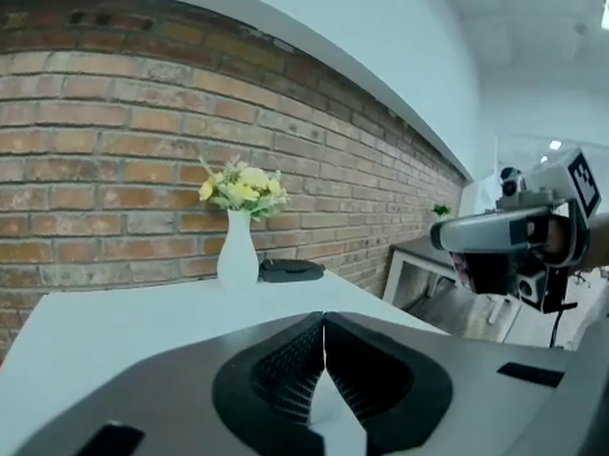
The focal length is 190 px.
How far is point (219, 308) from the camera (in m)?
0.371
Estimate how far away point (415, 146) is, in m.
1.089
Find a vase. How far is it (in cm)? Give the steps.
Location: (237, 269)
Edges: (221, 249), (254, 249)
Apparent size = 254 − 221 = 33 px
Real size ≈ 7.7 cm
Distance = focal length × real size / apparent size = 190 × 7.7 / 33 = 44.3 cm
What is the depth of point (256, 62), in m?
0.435
